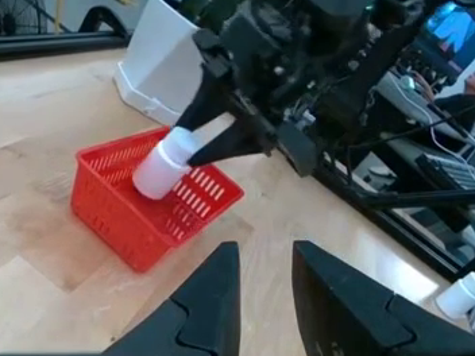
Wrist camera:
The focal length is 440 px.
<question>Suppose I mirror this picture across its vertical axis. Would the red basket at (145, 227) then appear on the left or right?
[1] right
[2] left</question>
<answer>1</answer>
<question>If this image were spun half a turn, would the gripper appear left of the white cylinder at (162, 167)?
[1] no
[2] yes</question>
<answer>2</answer>
